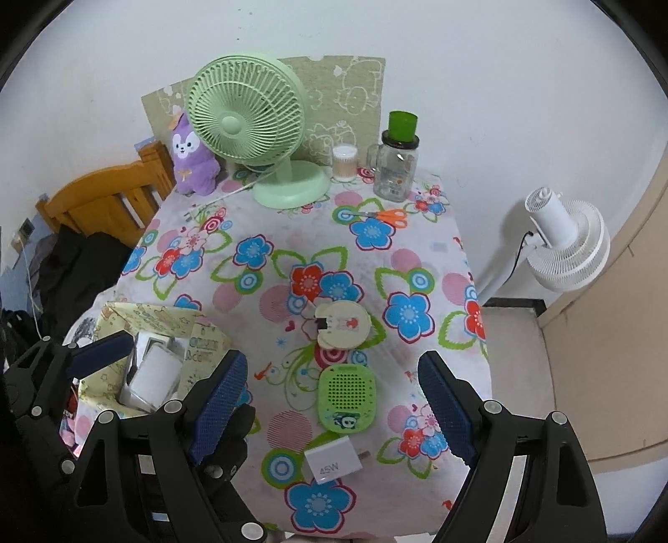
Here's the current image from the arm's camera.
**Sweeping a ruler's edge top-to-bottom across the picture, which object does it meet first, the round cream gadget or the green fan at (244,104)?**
The green fan

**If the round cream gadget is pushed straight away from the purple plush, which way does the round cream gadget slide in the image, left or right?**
Right

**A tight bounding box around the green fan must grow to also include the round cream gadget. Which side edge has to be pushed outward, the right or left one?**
Right

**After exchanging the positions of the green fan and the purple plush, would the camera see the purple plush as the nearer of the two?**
Yes

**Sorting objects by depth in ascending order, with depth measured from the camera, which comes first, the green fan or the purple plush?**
The green fan

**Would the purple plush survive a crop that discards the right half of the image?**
Yes

